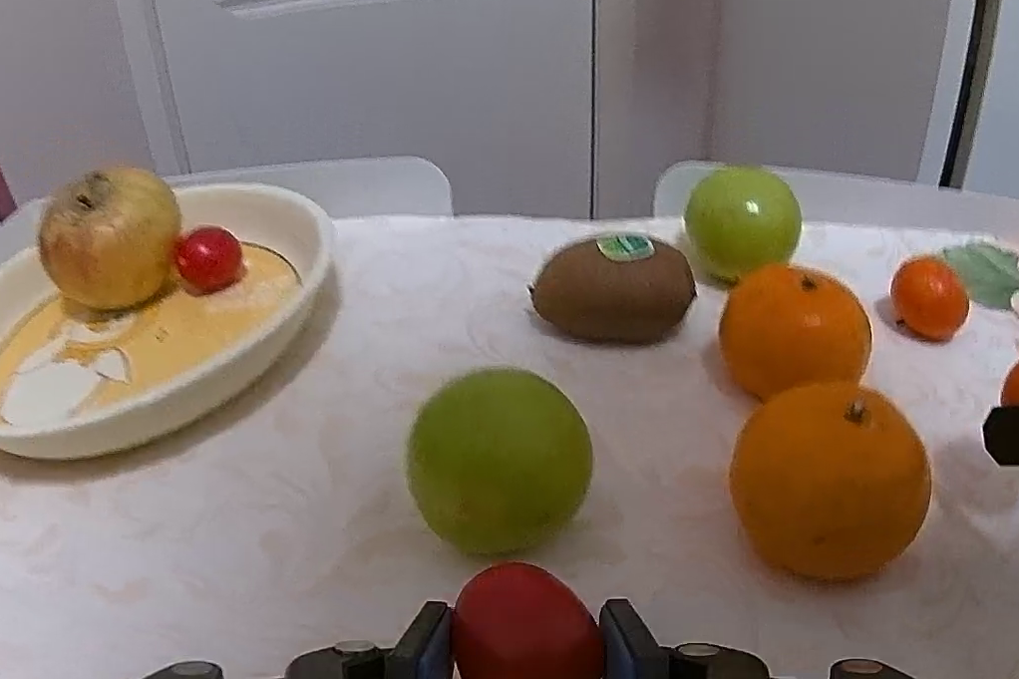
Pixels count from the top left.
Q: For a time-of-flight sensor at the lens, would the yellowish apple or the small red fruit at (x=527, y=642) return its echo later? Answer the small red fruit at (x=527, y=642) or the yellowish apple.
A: The yellowish apple
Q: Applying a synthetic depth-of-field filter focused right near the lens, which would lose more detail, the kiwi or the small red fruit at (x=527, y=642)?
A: The kiwi
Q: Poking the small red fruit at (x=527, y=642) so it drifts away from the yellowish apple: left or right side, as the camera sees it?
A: Left
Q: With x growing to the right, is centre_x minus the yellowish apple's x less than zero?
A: No
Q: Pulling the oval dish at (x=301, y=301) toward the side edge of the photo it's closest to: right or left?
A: Left
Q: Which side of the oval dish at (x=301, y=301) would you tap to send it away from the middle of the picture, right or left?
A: Right
